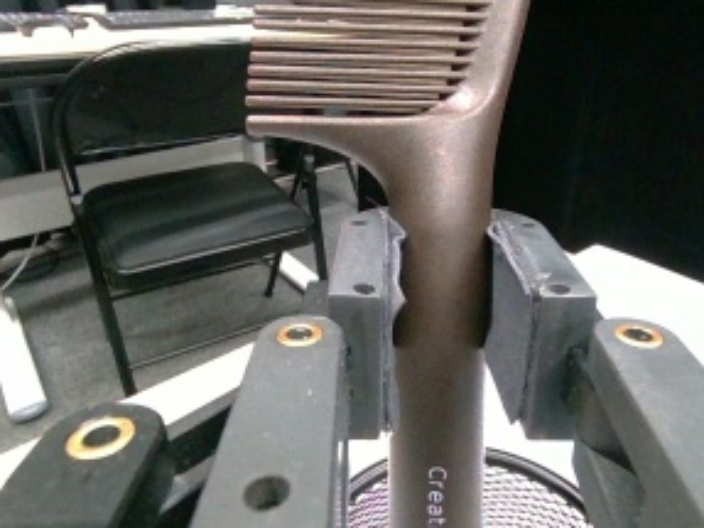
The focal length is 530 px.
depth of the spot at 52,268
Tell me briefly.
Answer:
Approximately 170.1 centimetres.
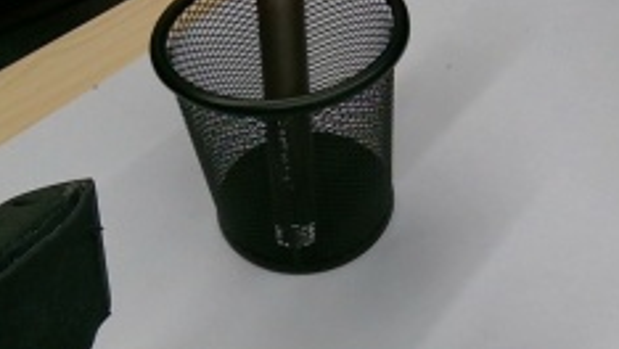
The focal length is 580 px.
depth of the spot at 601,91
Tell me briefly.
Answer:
Approximately 30.8 centimetres.
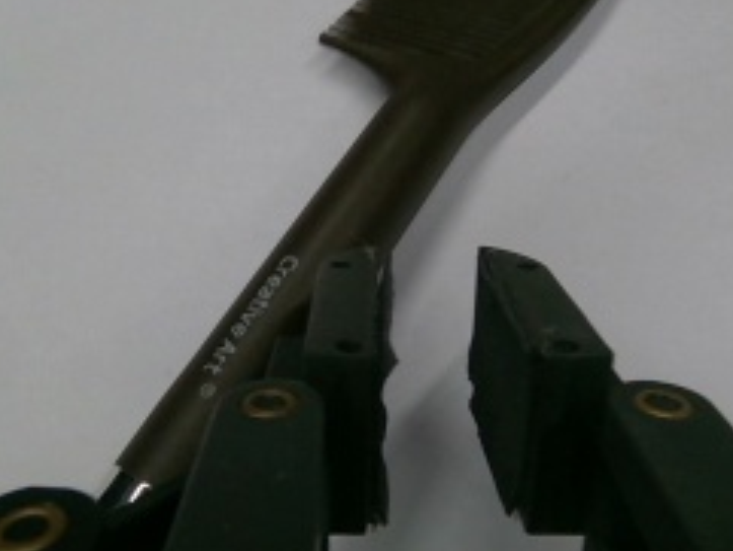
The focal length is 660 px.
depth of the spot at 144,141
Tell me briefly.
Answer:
Approximately 15.2 centimetres.
